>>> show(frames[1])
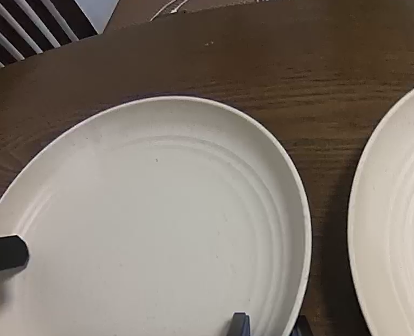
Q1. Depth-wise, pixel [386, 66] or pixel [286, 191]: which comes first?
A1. pixel [286, 191]

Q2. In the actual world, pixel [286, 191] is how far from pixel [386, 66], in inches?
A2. 4.9

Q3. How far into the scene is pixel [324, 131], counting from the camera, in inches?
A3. 8.6

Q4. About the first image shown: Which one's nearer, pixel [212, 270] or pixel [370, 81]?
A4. pixel [212, 270]

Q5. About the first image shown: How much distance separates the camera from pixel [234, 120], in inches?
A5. 7.5

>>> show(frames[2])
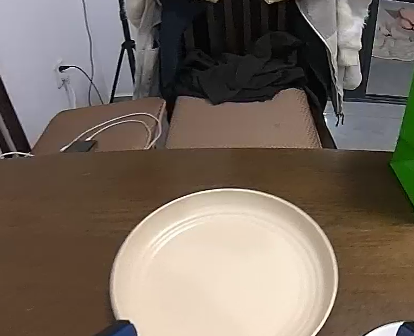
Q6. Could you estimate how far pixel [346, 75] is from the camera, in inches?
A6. 47.1

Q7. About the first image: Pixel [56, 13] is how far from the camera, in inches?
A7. 33.1

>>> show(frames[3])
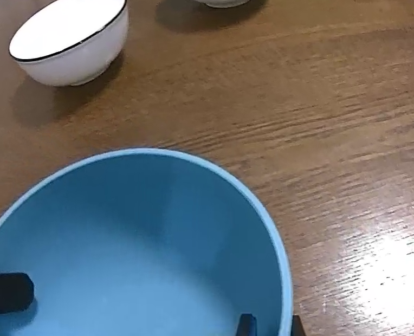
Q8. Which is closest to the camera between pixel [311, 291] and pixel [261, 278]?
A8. pixel [261, 278]

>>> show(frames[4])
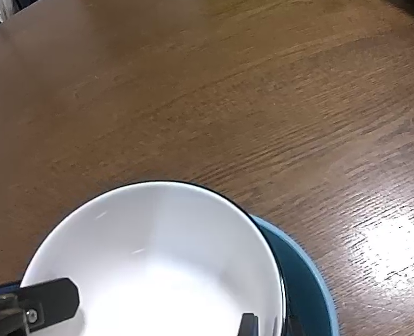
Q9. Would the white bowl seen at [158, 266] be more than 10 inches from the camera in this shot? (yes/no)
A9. No

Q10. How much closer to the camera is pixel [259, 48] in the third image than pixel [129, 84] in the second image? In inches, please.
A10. 53.4

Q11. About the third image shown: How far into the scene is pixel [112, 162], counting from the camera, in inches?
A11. 7.0

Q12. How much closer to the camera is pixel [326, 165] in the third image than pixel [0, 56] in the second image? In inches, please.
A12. 33.1

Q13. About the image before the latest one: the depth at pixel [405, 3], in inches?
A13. 14.7

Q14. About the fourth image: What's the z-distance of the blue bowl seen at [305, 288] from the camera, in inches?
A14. 7.5

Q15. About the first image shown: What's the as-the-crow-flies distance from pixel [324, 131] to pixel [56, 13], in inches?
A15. 32.5

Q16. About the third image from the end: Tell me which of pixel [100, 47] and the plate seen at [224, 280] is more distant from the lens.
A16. pixel [100, 47]

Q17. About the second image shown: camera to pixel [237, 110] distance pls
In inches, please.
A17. 41.5

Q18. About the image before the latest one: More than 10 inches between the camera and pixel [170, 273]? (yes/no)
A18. No

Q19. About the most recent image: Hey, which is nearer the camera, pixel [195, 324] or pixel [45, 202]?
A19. pixel [195, 324]

